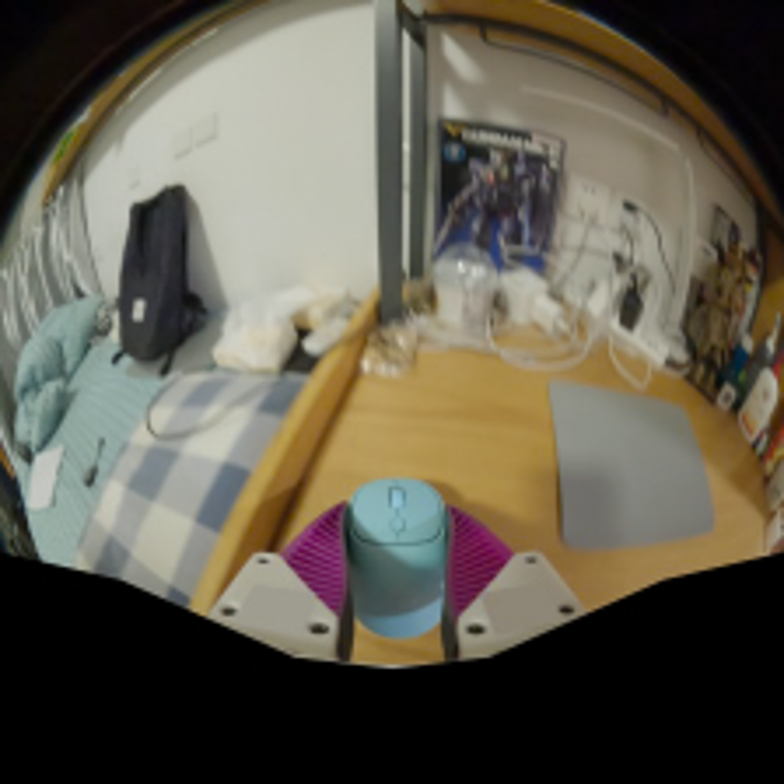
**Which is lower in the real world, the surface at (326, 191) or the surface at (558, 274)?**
The surface at (558, 274).

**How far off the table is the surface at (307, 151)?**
Roughly 26.0 cm.

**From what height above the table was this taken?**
Roughly 24.0 cm.

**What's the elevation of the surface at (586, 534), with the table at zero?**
Roughly 0.0 cm.

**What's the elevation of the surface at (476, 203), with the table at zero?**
Roughly 16.0 cm.

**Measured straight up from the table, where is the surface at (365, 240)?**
Roughly 5.3 cm.

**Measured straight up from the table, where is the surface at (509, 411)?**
Roughly 0.0 cm.

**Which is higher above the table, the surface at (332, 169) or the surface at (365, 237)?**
The surface at (332, 169).

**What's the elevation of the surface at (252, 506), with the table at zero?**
Roughly 4.6 cm.

